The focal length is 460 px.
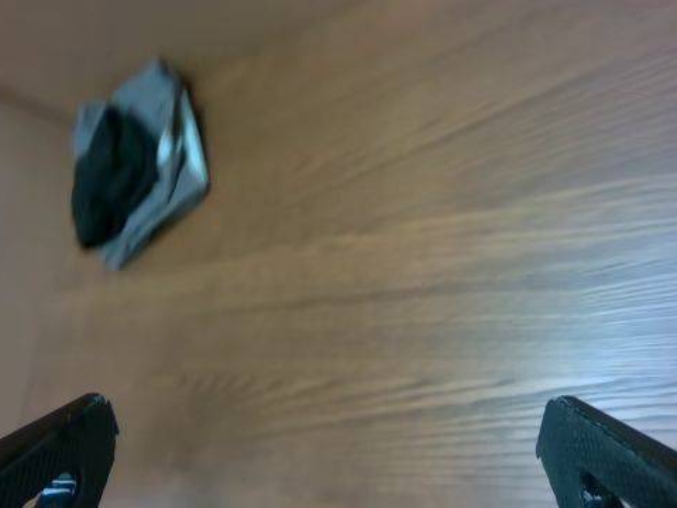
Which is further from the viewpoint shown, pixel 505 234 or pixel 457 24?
pixel 457 24

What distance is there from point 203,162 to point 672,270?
63.0 cm

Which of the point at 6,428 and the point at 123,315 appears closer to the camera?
the point at 123,315

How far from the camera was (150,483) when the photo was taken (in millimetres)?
600

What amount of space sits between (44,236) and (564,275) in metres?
0.987

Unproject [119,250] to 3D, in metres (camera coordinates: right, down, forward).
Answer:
(-0.369, -0.006, 0.759)

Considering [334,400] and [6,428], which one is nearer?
[334,400]

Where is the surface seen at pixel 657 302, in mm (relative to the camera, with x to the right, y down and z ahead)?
(242, 37, 349)

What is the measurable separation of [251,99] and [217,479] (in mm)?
557

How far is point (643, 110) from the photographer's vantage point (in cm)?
39.7

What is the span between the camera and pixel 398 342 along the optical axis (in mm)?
461

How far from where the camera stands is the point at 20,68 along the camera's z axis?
820 millimetres

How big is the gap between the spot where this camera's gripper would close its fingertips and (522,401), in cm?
33.7

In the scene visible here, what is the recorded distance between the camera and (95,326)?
0.803m

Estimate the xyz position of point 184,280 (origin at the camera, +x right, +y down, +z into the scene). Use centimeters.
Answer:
(-23.7, 4.0, 69.5)

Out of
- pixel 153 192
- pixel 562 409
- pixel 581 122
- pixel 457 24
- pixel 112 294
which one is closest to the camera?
pixel 562 409

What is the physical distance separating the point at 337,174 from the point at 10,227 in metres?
0.736

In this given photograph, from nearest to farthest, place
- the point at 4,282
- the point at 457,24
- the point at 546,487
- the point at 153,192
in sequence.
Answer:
1. the point at 546,487
2. the point at 457,24
3. the point at 153,192
4. the point at 4,282

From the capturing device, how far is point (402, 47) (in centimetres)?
58.3

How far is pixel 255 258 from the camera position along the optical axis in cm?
61.7

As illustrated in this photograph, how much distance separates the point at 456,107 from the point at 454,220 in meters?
0.135

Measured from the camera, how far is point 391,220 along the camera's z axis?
0.511 m

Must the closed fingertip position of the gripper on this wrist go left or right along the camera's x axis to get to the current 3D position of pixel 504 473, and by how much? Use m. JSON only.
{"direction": "right", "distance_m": 0.137}

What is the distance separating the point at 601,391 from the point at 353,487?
239 millimetres

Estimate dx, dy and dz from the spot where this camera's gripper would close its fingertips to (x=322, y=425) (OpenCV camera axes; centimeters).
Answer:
(-1.5, 14.6, 38.7)

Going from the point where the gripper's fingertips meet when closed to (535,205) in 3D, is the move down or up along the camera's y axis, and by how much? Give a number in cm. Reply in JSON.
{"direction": "up", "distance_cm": 7.9}

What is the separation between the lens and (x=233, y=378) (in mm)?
573
